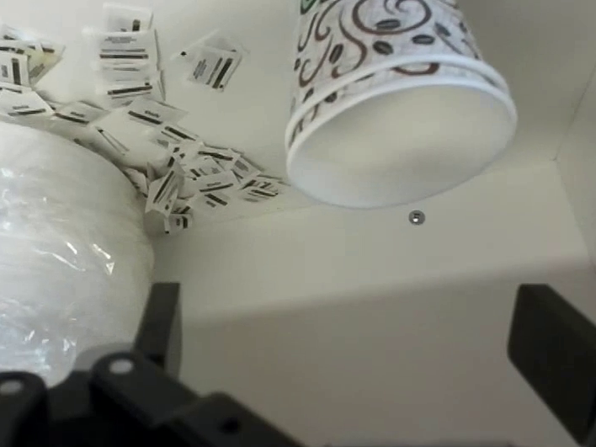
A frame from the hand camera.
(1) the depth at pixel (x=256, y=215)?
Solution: 54.0 cm or so.
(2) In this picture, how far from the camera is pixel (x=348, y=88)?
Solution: 22.2 cm from the camera.
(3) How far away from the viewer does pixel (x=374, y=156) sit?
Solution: Looks like 25.0 cm.
